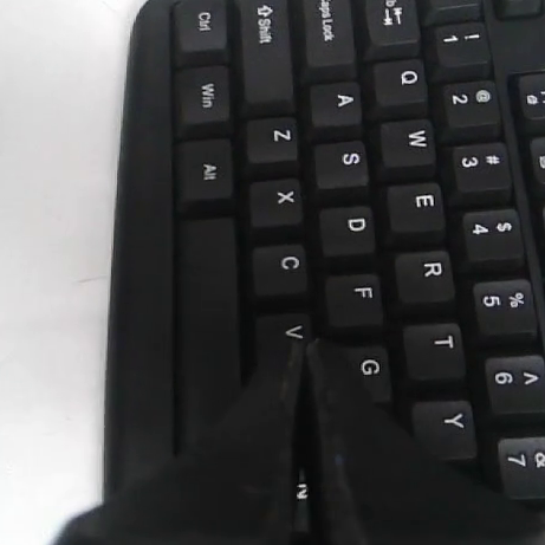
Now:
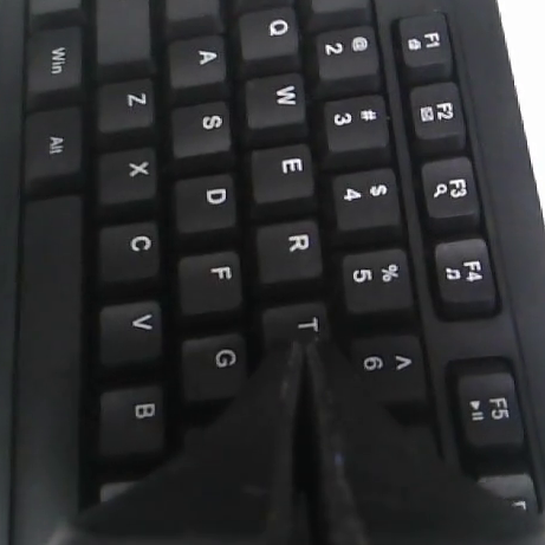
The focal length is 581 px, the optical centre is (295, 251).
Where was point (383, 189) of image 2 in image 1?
[508, 226]
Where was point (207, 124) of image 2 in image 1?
[346, 160]
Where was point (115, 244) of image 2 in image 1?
[267, 262]
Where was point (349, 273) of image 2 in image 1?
[480, 299]
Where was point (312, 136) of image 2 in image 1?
[441, 175]
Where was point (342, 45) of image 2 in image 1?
[467, 96]
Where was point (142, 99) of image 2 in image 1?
[287, 135]
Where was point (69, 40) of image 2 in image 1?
[216, 78]
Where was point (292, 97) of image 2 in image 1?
[423, 140]
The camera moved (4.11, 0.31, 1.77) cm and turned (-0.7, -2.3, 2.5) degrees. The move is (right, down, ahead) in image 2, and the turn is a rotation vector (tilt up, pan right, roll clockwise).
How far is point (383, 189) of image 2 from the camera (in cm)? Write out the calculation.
Match in image 1: (508, 226)
Lens distortion: small
With the camera's turn undone = (508, 226) rotated by (0.7, 2.3, -2.5) degrees = (534, 208)
Shift in x = 534 − 383 = 151 px
Pixels from centre = 534 − 295 = 239 px
Depth = (focal length × move right − pixels from centre × move ahead) ÷ shift = (581 × 4.11 − 239 × 1.77) ÷ 151 = (2387.91 − 423.03) ÷ 151 = 1964.88 ÷ 151 = 13.0 cm
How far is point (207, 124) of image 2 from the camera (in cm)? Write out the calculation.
Match in image 1: (346, 160)
Lens distortion: small
With the camera's turn undone = (346, 160) rotated by (0.7, 2.3, -2.5) degrees = (366, 150)
Shift in x = 366 − 207 = 159 px
Pixels from centre = 366 − 295 = 71 px
Depth = (focal length × move right − pixels from centre × move ahead) ÷ shift = (581 × 4.11 − 71 × 1.77) ÷ 159 = (2387.91 − 125.67) ÷ 159 = 2262.24 ÷ 159 = 14.2 cm
